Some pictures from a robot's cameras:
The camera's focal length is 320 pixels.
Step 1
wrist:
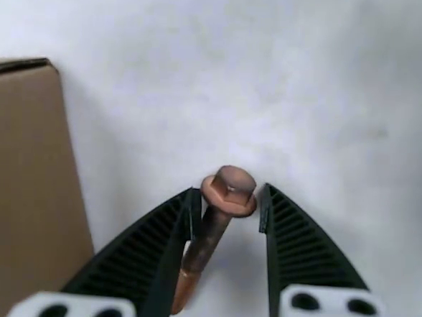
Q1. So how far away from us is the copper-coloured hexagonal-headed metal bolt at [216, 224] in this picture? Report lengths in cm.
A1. 12.9 cm.

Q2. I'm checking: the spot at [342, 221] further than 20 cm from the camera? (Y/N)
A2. N.

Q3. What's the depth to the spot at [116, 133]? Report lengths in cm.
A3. 13.2 cm.

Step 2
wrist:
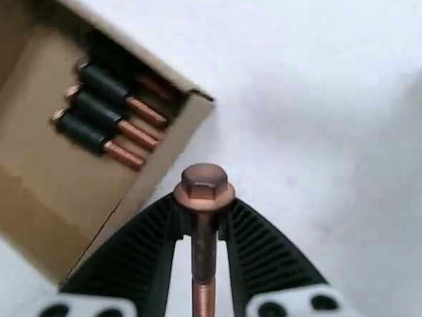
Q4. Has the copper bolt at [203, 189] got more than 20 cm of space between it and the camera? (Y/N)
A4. N.

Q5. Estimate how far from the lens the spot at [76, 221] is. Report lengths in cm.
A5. 25.6 cm.

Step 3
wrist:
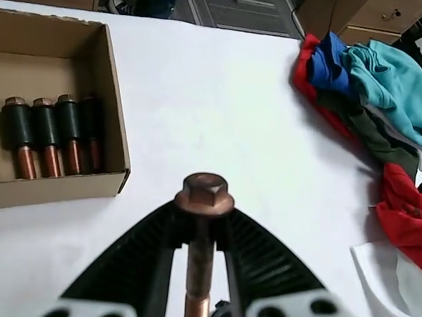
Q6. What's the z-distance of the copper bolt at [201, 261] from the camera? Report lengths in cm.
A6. 13.2 cm.

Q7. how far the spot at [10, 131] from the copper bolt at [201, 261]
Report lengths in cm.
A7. 22.4 cm.

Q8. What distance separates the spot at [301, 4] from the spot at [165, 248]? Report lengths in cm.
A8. 203.2 cm.

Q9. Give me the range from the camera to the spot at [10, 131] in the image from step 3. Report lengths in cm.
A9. 27.2 cm.

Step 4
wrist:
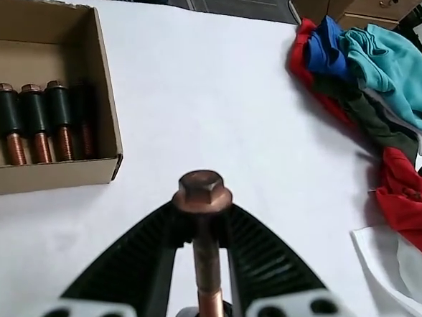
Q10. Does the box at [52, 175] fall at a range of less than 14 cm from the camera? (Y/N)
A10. N.

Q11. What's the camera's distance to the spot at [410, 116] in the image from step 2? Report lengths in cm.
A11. 20.0 cm.

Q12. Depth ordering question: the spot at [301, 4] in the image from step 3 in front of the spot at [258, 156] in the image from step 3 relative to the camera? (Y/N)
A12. N.

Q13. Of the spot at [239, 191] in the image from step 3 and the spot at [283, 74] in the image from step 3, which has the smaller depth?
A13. The spot at [239, 191] in the image from step 3.

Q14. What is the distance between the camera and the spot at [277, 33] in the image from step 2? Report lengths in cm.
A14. 21.7 cm.

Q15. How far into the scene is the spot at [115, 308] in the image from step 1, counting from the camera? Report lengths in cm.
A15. 7.5 cm.

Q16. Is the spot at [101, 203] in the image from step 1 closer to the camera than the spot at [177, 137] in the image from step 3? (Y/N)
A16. Y.

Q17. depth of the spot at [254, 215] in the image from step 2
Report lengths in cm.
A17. 11.7 cm.

